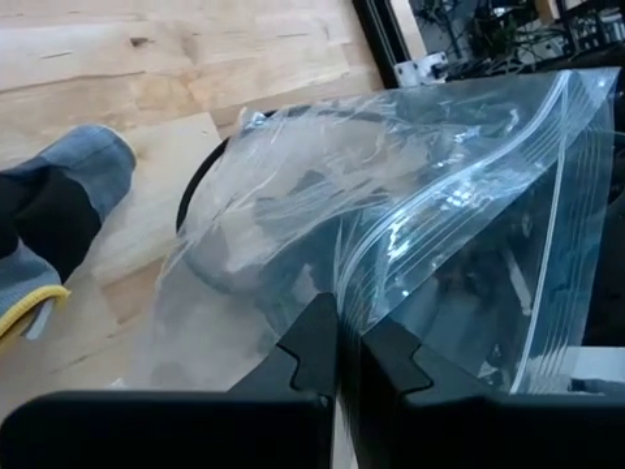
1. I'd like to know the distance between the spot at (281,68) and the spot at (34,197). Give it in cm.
31.8 centimetres
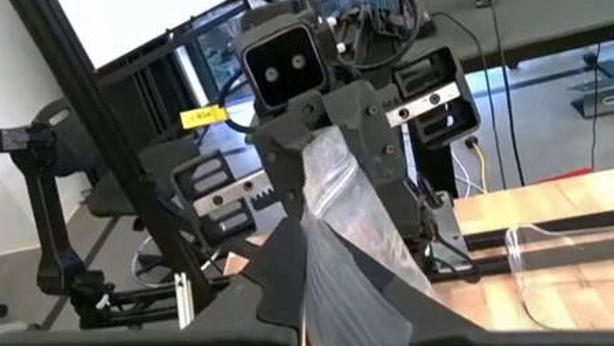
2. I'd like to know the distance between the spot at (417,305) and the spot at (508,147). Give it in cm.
238.1 centimetres
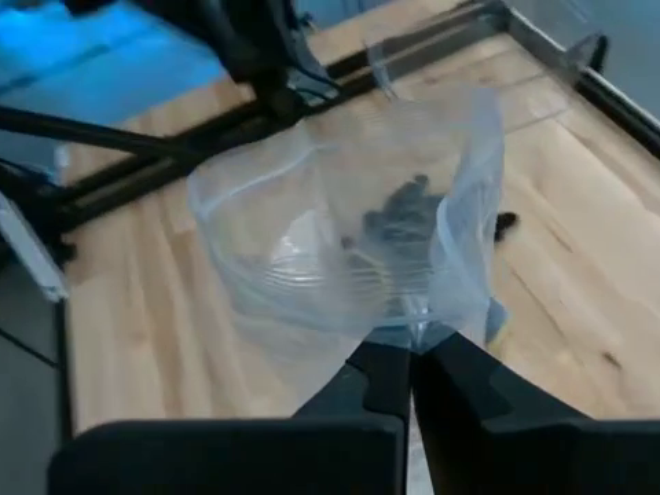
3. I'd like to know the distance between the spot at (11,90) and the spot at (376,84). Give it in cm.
262.0 centimetres
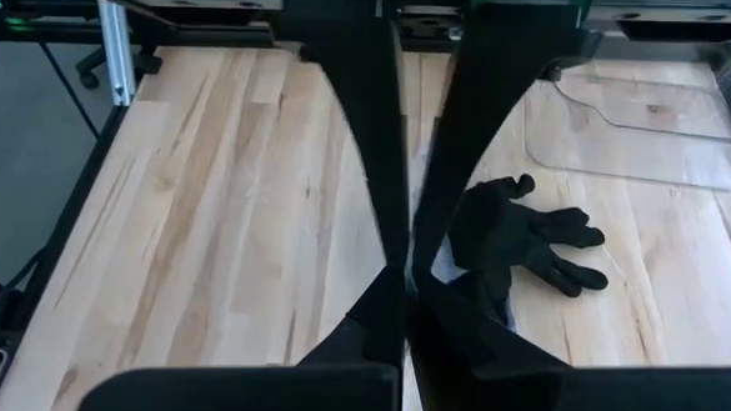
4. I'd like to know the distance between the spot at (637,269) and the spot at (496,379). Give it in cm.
41.7 centimetres
